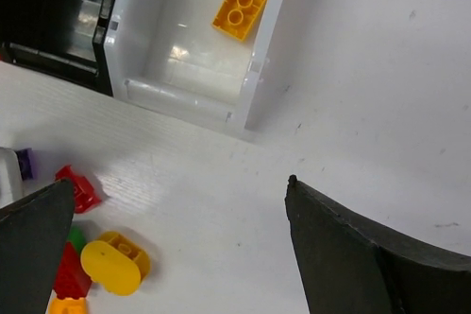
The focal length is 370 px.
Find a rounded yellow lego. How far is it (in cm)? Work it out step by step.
Pixel: (113, 262)
Endpoints: (87, 244), (142, 281)
Span in the image = √((142 − 87)² + (281 − 244)²) = 66 px
Physical span ≈ 6.2 cm
Distance from the camera = focal length × physical span ÷ span in the image = 370 × 6.2 ÷ 66 = 34.8 cm
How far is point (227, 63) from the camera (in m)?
0.343
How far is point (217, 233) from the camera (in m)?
0.356
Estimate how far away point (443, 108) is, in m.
0.310
